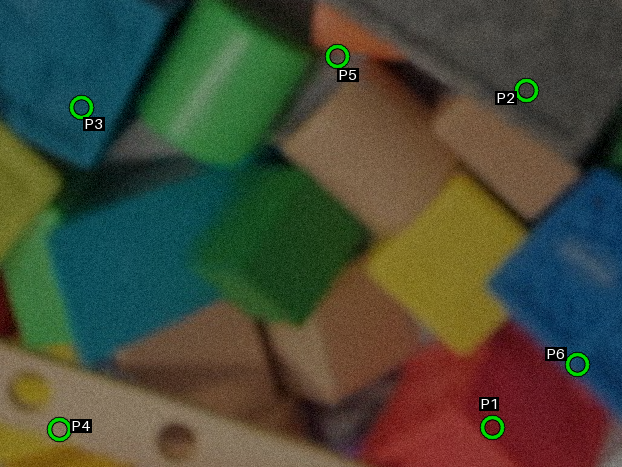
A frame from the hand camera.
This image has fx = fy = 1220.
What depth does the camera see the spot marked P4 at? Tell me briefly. Its depth is about 41cm.
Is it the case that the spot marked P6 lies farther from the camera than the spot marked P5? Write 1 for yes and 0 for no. 0
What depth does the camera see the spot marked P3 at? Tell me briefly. 37cm or so.
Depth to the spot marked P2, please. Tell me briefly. Around 34cm.
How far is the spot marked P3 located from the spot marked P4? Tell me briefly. roughly 11cm
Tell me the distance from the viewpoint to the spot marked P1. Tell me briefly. I'd say 38cm.
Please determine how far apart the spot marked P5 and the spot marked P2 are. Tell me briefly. The distance is about 9cm.
